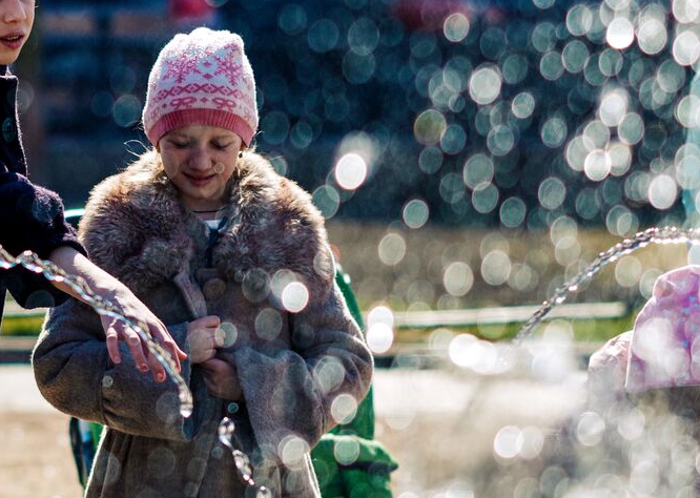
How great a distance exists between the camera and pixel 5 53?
7023mm

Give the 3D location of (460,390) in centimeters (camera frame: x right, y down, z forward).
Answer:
(38, 48, 1512)

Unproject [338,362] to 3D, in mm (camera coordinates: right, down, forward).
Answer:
(-18, 191, 7375)

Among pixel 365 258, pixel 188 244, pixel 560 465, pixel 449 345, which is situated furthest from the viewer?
pixel 365 258

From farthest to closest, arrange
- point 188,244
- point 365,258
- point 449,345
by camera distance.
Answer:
point 365,258, point 449,345, point 188,244

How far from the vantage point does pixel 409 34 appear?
93.8 feet

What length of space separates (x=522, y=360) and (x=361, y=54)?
13.2m

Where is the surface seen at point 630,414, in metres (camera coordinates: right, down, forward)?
(0.50, 0.30, 7.86)

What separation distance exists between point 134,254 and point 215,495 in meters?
0.43

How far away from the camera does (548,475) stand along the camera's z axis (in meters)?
12.1

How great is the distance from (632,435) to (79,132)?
1742cm

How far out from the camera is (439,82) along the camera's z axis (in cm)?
2870

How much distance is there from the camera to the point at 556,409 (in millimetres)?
14280

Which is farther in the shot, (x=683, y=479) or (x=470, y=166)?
(x=470, y=166)

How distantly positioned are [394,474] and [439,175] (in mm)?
13375

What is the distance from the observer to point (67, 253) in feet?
22.2

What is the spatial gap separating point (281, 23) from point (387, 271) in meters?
9.70

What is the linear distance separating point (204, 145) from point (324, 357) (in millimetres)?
420

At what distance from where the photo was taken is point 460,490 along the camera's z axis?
1192 cm

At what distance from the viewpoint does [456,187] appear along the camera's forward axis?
25.2 meters

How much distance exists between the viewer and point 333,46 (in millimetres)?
29222

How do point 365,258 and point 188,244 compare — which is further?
point 365,258

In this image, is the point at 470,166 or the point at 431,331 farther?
the point at 470,166
